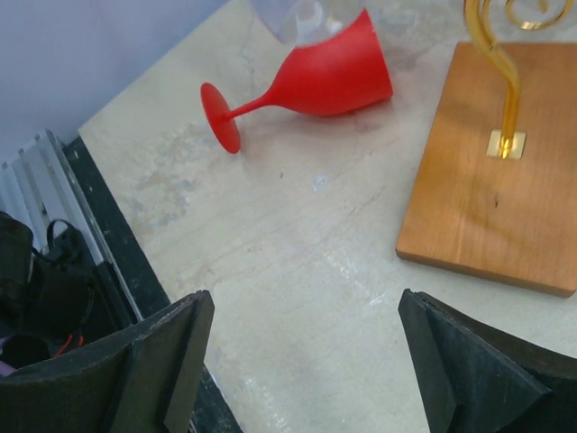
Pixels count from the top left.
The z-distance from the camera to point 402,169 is 341 mm.
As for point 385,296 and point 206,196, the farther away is point 206,196.
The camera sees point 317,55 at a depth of 340 mm.
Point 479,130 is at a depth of 307 mm.
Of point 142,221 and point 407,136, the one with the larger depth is point 142,221.
